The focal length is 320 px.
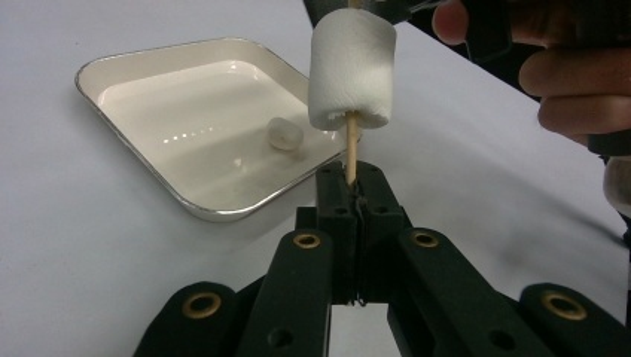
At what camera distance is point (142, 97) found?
0.223 metres

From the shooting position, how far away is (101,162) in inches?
7.13

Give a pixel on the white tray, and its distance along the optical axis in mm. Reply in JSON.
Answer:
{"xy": [134, 63], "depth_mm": 226}

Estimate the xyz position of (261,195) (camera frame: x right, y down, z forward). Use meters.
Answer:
(-0.033, 0.010, 0.196)

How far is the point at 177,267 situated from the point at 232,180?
0.202ft

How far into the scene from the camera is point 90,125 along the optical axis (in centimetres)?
19.6

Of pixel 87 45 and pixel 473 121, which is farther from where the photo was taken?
pixel 473 121

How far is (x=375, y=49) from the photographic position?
0.339 feet

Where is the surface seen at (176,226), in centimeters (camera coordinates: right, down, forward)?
(-7.3, 2.5, 16.9)

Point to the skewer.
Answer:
(351, 152)

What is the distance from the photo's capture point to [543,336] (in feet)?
0.174

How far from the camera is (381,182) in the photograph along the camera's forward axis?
9.7cm

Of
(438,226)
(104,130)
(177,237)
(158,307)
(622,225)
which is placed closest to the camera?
(158,307)

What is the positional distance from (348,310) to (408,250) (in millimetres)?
109

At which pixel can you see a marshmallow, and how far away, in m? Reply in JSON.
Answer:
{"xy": [351, 69], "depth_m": 0.101}

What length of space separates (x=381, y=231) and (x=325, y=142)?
174mm

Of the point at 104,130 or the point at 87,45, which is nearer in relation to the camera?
the point at 104,130

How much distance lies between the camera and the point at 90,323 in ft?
0.425

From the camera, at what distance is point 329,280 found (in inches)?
2.45

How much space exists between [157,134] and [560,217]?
327mm
